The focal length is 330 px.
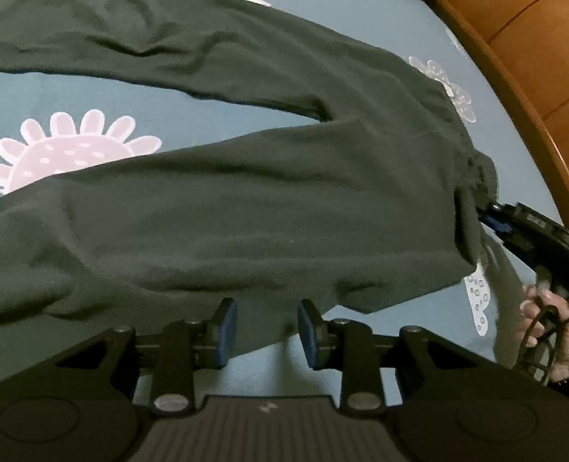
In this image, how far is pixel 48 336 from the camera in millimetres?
136

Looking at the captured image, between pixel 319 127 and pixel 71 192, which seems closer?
pixel 71 192

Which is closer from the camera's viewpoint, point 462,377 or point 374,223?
point 462,377

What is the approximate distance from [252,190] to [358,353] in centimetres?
16.7

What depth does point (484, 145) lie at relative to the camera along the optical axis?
491mm

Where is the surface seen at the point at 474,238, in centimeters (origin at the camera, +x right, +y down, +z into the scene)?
(21.2, 0.9, 31.9)

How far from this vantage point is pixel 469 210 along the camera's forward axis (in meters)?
0.33

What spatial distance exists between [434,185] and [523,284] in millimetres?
241

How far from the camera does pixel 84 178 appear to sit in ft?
0.61

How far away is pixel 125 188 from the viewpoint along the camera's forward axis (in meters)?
0.19

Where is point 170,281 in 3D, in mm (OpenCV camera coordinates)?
(-66, 29, 179)

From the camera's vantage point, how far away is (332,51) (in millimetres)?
356

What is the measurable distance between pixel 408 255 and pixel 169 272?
19.7cm

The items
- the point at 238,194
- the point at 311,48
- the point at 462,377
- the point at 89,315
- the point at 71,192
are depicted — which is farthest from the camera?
the point at 311,48

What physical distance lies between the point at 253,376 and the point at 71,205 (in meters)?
0.16

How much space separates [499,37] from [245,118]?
2.739 feet

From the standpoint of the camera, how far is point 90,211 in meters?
0.18

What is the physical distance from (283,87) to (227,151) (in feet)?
0.34

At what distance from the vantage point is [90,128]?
202 mm

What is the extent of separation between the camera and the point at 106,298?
6.19 inches

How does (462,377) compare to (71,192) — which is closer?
(462,377)

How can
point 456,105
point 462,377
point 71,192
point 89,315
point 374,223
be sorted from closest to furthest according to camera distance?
point 462,377 < point 89,315 < point 71,192 < point 374,223 < point 456,105

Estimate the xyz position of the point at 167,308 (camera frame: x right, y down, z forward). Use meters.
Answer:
(-0.067, 0.045, 0.175)
